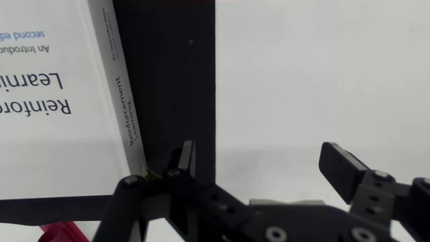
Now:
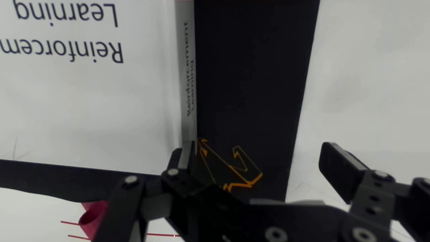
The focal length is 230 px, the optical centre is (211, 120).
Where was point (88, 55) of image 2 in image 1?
[41, 110]
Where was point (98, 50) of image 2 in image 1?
[49, 106]
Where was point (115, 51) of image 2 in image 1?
[63, 106]
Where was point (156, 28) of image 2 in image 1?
[93, 90]
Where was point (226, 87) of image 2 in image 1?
[158, 120]
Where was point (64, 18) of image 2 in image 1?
[18, 85]
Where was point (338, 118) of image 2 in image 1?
[243, 136]
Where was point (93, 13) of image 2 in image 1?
[41, 80]
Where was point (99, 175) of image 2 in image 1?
[57, 199]
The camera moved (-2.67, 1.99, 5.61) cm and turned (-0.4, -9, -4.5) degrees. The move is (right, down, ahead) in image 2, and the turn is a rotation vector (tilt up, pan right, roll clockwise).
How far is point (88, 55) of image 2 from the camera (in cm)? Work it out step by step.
In image 1: (41, 110)
Lens distortion: small
Without the rotation = (41, 110) rotated by (0.4, 9, 4.5) degrees = (93, 99)
Parallax in y = 99 - 55 = 44 px
Pixels from centre = 99 - 120 = -21 px
Depth = (focal length × move down - pixels from centre × move ahead) / parallax = (230 × 1.99 - (-21) × 5.61) / 44 = (457.7 - (-117.81)) / 44 = 575.51 / 44 = 13.1 cm
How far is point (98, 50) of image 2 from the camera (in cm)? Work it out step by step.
In image 1: (49, 106)
Lens distortion: small
Without the rotation = (49, 106) rotated by (0.4, 9, 4.5) degrees = (99, 95)
Parallax in y = 95 - 50 = 45 px
Pixels from centre = 95 - 120 = -25 px
Depth = (focal length × move down - pixels from centre × move ahead) / parallax = (230 × 1.99 - (-25) × 5.61) / 45 = (457.7 - (-140.25)) / 45 = 597.95 / 45 = 13.3 cm
